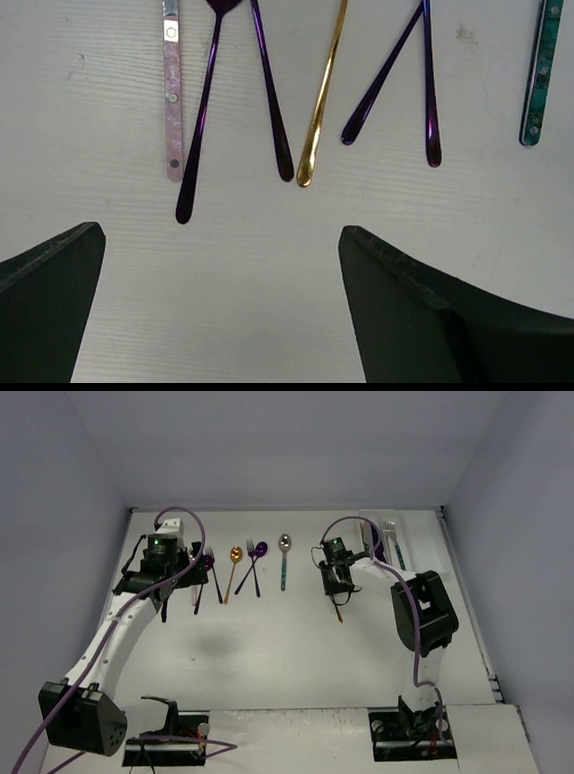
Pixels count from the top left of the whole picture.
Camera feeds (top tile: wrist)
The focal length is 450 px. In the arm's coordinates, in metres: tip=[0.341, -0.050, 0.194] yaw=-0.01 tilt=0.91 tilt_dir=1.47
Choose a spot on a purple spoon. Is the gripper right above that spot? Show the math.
Purple spoon: at (214, 52)
Spot straight below the gripper: (203, 212)
Gap right in the picture ~ 0.007 m
Gap up in the picture ~ 0.115 m
Picture right, in the arm's axes = (cos(yaw), sin(yaw)) = (cos(-0.01), sin(-0.01)) = (1.000, -0.010)
Picture up, in the arm's axes = (-sin(yaw), cos(yaw)) = (0.010, 1.000)
Move = gap right * picture right + gap up * picture up = 0.007 * (1.000, -0.010) + 0.115 * (0.010, 1.000) = (0.008, 0.115) m
Target = tip + move = (0.341, -0.050) + (0.008, 0.115) = (0.349, 0.065) m
Distance to move = sqrt(0.008**2 + 0.115**2) = 0.115 m
Lined up (within 0.02 m)? 0.115 >= 0.02, so no
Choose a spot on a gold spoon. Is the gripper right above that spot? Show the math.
Gold spoon: at (333, 52)
Spot straight below the gripper: (203, 212)
Gap right in the picture ~ 0.095 m
Gap up in the picture ~ 0.117 m
Picture right, in the arm's axes = (cos(yaw), sin(yaw)) = (cos(-0.01), sin(-0.01)) = (1.000, -0.010)
Picture up, in the arm's axes = (-sin(yaw), cos(yaw)) = (0.010, 1.000)
Move = gap right * picture right + gap up * picture up = 0.095 * (1.000, -0.010) + 0.117 * (0.010, 1.000) = (0.096, 0.116) m
Target = tip + move = (0.341, -0.050) + (0.096, 0.116) = (0.437, 0.066) m
Distance to move = sqrt(0.096**2 + 0.116**2) = 0.151 m
Lined up (within 0.02 m)? 0.151 >= 0.02, so no
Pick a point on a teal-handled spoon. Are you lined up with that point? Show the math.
Teal-handled spoon: at (544, 52)
Spot straight below the gripper: (203, 212)
Gap right in the picture ~ 0.257 m
Gap up in the picture ~ 0.121 m
Picture right, in the arm's axes = (cos(yaw), sin(yaw)) = (cos(-0.01), sin(-0.01)) = (1.000, -0.010)
Picture up, in the arm's axes = (-sin(yaw), cos(yaw)) = (0.010, 1.000)
Move = gap right * picture right + gap up * picture up = 0.257 * (1.000, -0.010) + 0.121 * (0.010, 1.000) = (0.258, 0.118) m
Target = tip + move = (0.341, -0.050) + (0.258, 0.118) = (0.599, 0.068) m
Distance to move = sqrt(0.258**2 + 0.118**2) = 0.284 m
Lined up (within 0.02 m)? 0.284 >= 0.02, so no
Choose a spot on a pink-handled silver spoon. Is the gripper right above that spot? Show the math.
Pink-handled silver spoon: at (171, 73)
Spot straight below the gripper: (203, 212)
Gap right in the picture ~ -0.023 m
Gap up in the picture ~ 0.098 m
Picture right, in the arm's axes = (cos(yaw), sin(yaw)) = (cos(-0.01), sin(-0.01)) = (1.000, -0.010)
Picture up, in the arm's axes = (-sin(yaw), cos(yaw)) = (0.010, 1.000)
Move = gap right * picture right + gap up * picture up = -0.023 * (1.000, -0.010) + 0.098 * (0.010, 1.000) = (-0.022, 0.098) m
Target = tip + move = (0.341, -0.050) + (-0.022, 0.098) = (0.319, 0.048) m
Distance to move = sqrt((-0.022)**2 + 0.098**2) = 0.100 m
Lined up (within 0.02 m)? 0.100 >= 0.02, so no
